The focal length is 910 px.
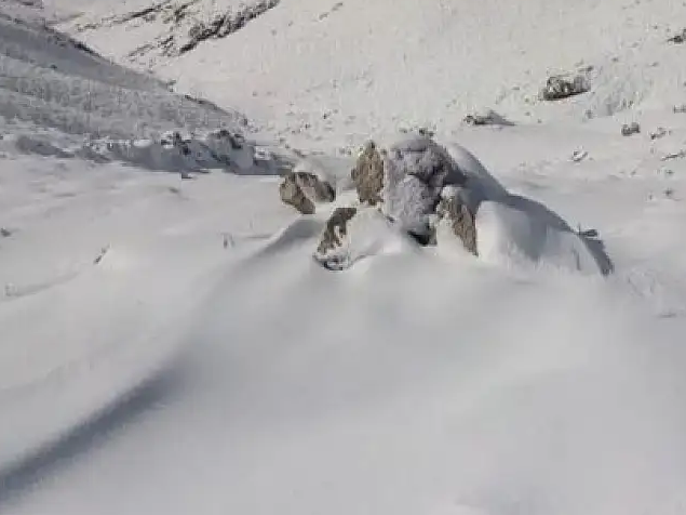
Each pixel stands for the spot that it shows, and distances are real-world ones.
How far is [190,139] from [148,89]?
11343mm

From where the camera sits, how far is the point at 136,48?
3608cm

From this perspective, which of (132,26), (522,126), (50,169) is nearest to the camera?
(50,169)

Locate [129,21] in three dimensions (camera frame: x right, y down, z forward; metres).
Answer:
(-9.49, -10.49, 40.48)

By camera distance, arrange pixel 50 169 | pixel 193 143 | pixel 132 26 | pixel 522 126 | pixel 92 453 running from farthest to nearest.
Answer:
pixel 132 26, pixel 522 126, pixel 193 143, pixel 50 169, pixel 92 453

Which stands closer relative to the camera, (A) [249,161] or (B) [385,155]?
(B) [385,155]

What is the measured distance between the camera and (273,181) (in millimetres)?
10270

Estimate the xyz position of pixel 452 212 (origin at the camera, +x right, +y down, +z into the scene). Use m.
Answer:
(0.77, -0.32, 6.36)

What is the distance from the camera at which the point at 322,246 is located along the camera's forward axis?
21.2ft

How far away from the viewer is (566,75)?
22.7 metres

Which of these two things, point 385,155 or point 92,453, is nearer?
point 92,453

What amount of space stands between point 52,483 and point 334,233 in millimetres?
2712

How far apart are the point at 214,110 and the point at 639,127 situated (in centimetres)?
1171

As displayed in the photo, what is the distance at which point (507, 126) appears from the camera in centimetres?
2098

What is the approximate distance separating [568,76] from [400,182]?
56.4ft

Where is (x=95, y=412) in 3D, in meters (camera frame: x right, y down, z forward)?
(-1.32, 0.83, 4.93)

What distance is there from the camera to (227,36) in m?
34.0

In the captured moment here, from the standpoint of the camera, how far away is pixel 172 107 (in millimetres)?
22467

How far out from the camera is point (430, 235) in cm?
644

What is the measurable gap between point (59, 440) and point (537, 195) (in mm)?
6412

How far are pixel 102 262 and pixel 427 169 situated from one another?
7.95 feet

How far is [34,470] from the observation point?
15.2 ft

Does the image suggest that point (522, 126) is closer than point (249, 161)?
No
